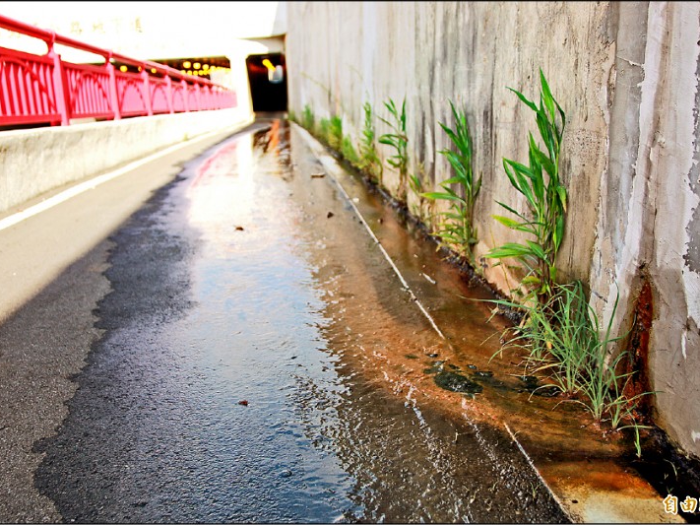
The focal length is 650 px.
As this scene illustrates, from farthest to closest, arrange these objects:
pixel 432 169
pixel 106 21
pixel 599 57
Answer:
pixel 106 21
pixel 432 169
pixel 599 57

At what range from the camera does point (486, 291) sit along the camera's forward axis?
3.16 metres

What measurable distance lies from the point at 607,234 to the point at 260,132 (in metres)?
14.4

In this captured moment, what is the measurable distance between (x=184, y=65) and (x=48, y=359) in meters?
32.8

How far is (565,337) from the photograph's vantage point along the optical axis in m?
2.09

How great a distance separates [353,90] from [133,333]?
594 cm

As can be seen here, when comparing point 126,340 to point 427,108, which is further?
point 427,108

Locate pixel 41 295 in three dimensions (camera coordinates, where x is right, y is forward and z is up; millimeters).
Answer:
(-1549, 3270, -168)

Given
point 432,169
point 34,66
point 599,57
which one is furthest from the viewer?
point 34,66

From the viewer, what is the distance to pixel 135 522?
1.55 m

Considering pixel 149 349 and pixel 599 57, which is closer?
pixel 599 57

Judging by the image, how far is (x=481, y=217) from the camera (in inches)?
130

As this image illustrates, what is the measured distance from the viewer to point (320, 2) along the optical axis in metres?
12.1

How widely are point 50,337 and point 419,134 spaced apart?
2847 mm

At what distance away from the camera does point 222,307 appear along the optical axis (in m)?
3.06

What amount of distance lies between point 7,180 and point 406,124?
3.30 meters

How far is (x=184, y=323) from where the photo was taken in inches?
113

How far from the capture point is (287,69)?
25.1m

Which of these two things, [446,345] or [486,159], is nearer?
[446,345]

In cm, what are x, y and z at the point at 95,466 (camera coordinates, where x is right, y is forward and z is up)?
(-70, 178, -56)

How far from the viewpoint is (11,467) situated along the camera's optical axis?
1794 millimetres

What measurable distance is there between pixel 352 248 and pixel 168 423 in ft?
7.51

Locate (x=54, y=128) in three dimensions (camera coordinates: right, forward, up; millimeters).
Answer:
(-2910, 6409, 1320)
